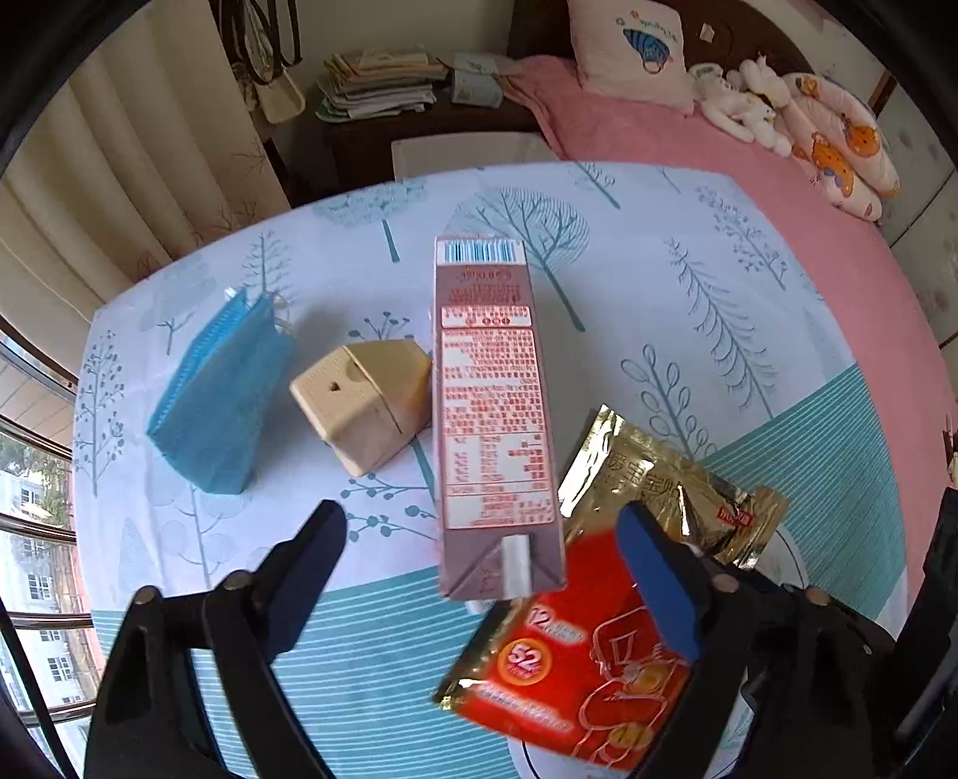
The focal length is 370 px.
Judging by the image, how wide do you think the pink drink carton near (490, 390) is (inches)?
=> Best guess: 1.5 in.
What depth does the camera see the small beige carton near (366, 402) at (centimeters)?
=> Approximately 10.9 cm.
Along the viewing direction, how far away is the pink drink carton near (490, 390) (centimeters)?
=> Close to 12.0 cm.
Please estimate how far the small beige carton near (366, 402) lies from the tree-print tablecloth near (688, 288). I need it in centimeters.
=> Somewhere around 21.8 cm.
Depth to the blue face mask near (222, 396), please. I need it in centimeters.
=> About 12.3 cm from the camera.
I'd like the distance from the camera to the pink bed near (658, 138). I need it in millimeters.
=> Looks like 530 mm.
